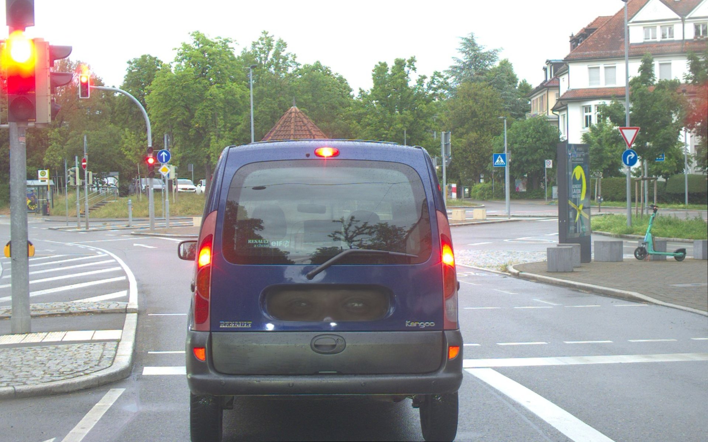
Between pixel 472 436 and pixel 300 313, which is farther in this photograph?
pixel 472 436

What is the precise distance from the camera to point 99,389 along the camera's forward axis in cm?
984

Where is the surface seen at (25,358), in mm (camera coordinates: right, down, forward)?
(-2886, 1247, 11187)

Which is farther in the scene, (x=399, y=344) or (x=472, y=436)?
(x=472, y=436)

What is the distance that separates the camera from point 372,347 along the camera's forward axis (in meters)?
7.04

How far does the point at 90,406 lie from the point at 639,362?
506 centimetres

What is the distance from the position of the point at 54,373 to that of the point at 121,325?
4419mm

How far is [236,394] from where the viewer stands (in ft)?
22.9

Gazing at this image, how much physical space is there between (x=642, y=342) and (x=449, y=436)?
19.7 feet

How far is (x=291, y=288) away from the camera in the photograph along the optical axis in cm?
701

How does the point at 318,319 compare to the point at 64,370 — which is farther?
the point at 64,370

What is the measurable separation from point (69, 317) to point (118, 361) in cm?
524

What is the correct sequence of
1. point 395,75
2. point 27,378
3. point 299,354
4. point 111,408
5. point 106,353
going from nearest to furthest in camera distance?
1. point 299,354
2. point 111,408
3. point 27,378
4. point 106,353
5. point 395,75

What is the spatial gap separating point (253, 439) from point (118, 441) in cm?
97

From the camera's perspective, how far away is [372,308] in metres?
7.04

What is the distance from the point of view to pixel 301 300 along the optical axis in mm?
7006

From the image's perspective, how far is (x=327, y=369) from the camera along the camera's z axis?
697 centimetres

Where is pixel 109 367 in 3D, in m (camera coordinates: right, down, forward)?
(-1.98, 1.23, 10.34)

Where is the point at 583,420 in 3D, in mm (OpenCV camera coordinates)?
(1591, 1394, 8670)

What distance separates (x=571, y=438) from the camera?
8.02 metres

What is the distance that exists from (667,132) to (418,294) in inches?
1705

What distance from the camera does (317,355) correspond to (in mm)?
7003

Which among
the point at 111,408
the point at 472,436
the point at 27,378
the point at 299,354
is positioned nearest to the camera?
the point at 299,354
